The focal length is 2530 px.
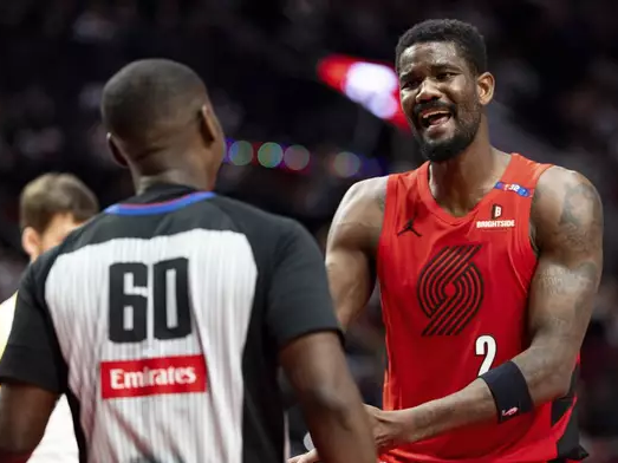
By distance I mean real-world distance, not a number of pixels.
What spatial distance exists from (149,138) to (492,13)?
24851 millimetres

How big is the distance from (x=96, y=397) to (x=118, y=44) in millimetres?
19453

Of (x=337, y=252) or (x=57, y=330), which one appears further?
(x=337, y=252)

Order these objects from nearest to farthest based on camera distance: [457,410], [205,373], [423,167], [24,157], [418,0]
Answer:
[205,373], [457,410], [423,167], [24,157], [418,0]

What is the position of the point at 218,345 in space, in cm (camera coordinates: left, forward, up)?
(22, 621, -28)

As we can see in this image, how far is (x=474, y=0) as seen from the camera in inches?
1215

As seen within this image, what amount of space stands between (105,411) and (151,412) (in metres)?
0.16

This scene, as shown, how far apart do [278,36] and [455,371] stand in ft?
64.8

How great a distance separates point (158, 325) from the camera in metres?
6.27

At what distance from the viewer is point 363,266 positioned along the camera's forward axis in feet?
31.1

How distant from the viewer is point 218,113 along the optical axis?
2632 cm

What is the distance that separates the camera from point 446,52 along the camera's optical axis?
9214 millimetres

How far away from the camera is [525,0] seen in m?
31.7

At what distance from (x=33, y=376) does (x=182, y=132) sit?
2.41 ft

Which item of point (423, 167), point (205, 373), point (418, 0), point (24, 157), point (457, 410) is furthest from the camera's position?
point (418, 0)

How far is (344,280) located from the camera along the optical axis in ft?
30.6

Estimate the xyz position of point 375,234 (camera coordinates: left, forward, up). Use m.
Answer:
(-0.25, 9.44, -0.01)

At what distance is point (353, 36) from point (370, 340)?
6612mm

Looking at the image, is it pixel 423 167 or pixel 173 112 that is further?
pixel 423 167

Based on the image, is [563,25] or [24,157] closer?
[24,157]

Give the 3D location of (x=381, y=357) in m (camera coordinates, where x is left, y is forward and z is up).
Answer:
(-0.61, 21.56, -1.07)

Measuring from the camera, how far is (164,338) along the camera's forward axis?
20.5ft

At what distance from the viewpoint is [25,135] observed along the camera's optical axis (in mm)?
24716
